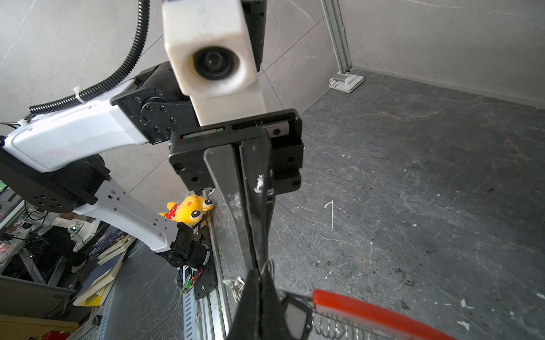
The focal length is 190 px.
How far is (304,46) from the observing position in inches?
26.64

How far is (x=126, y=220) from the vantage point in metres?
0.385

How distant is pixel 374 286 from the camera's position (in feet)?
1.066

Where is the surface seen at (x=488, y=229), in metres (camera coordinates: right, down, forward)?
(0.344, 0.084, 0.290)

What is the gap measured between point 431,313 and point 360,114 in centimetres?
44.7

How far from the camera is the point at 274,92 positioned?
0.719 metres

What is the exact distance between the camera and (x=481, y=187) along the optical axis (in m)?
0.321

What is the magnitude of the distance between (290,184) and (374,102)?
522 mm

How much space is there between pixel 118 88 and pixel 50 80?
1.727 ft

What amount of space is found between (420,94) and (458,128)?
0.137 m

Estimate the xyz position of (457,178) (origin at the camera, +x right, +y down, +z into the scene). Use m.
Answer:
(0.355, 0.013, 0.346)

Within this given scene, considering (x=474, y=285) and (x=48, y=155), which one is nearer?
(x=48, y=155)

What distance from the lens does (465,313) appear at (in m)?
0.259

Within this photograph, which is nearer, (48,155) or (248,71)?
(248,71)

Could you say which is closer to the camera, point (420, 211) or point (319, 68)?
point (420, 211)

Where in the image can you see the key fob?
(296, 319)

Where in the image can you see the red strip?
[368,312]

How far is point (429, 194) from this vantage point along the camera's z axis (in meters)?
0.354

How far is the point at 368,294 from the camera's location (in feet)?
1.061
